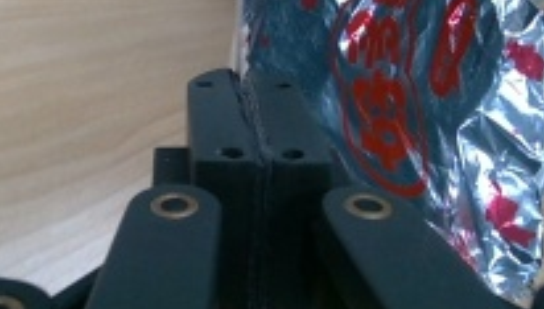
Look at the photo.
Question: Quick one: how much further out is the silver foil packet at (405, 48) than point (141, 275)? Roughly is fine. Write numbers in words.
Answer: four inches

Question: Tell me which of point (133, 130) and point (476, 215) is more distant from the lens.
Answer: point (133, 130)

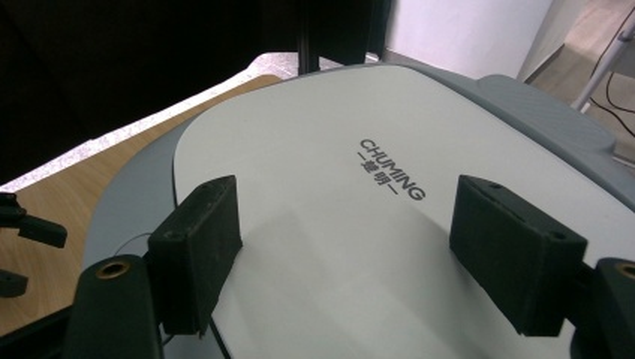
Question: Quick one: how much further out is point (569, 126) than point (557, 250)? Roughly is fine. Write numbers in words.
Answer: three inches

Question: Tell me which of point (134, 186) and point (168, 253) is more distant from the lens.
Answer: point (134, 186)

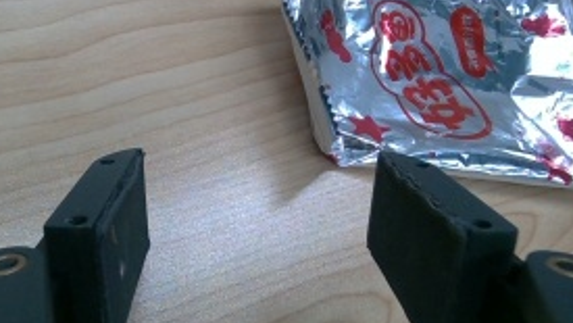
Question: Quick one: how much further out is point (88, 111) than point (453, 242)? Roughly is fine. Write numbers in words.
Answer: two inches

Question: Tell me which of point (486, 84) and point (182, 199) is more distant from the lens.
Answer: point (486, 84)

